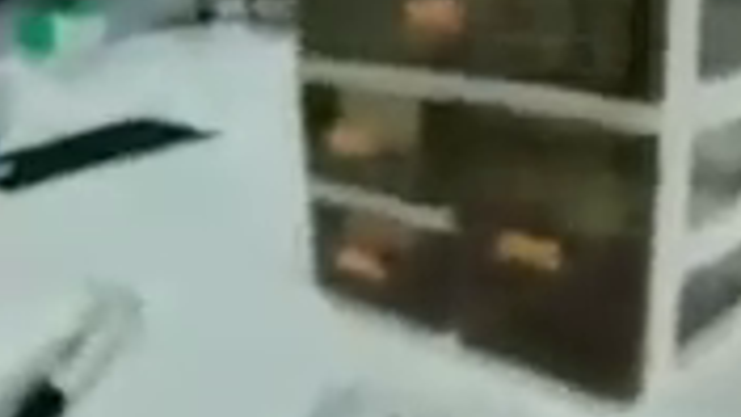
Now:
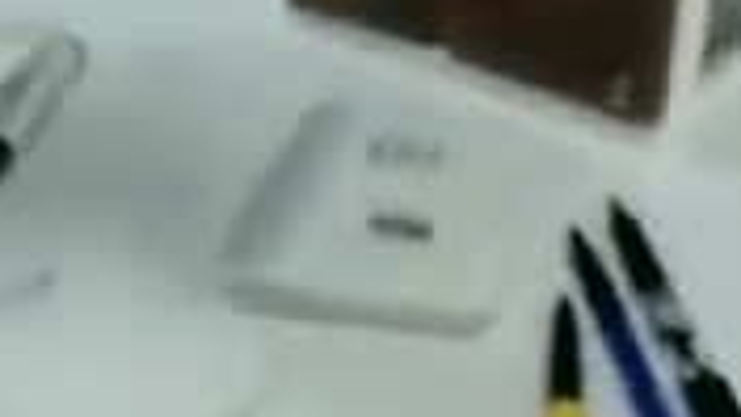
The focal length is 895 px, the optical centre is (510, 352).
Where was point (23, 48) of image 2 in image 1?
[81, 300]
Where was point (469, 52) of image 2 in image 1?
[472, 336]
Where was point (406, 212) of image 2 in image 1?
out of view
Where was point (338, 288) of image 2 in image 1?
out of view
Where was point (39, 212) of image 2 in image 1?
out of view
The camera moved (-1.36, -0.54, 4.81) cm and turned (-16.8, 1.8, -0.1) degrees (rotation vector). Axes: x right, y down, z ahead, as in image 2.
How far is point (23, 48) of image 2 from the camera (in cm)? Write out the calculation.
Match in image 1: (81, 300)
Lens distortion: too large to triangulate
Depth ≈ 39.8 cm
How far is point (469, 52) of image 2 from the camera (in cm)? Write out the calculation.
Match in image 1: (472, 336)
Lens distortion: too large to triangulate
Depth ≈ 38.7 cm
